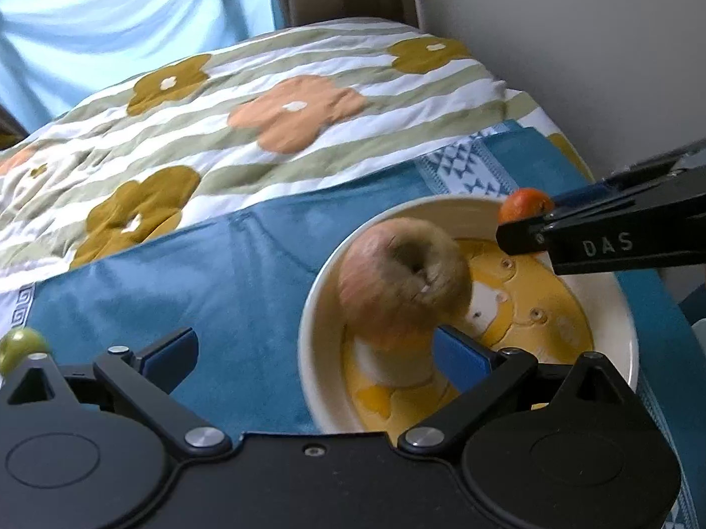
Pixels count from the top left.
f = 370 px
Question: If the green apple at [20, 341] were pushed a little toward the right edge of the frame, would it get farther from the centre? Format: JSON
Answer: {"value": "no"}

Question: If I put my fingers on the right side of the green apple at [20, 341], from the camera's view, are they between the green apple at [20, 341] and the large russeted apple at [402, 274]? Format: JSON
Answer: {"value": "yes"}

